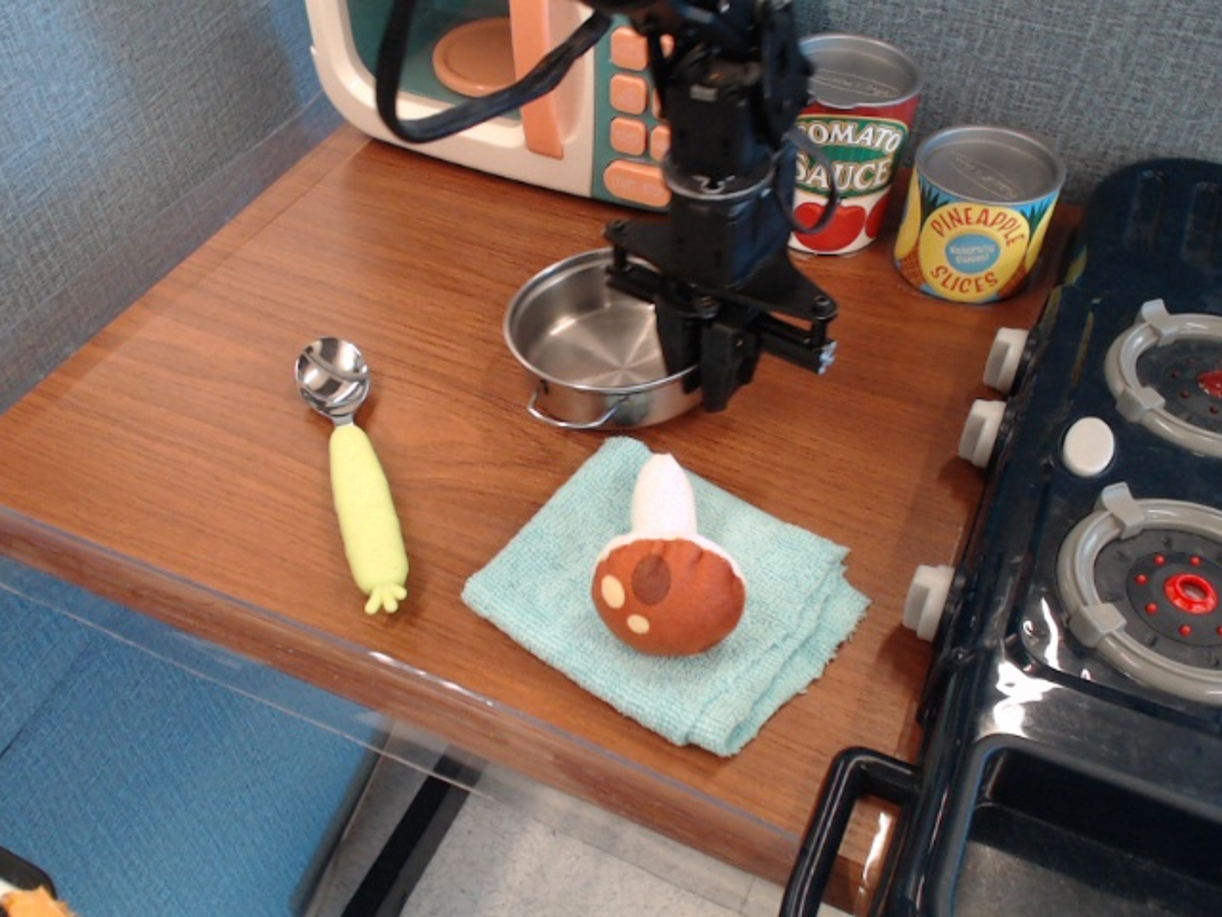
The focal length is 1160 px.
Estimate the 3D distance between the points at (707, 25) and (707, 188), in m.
0.07
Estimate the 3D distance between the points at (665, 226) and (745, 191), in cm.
6.5
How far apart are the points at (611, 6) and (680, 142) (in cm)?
10.2
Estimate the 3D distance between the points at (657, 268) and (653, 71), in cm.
9.9
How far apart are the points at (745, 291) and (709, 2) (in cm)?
12.3
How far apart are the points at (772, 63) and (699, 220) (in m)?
0.07
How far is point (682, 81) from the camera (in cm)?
38.6
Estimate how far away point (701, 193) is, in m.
0.40
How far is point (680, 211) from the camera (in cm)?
42.4
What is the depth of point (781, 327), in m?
0.45
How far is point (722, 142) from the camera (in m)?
0.39
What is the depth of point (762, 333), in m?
0.45
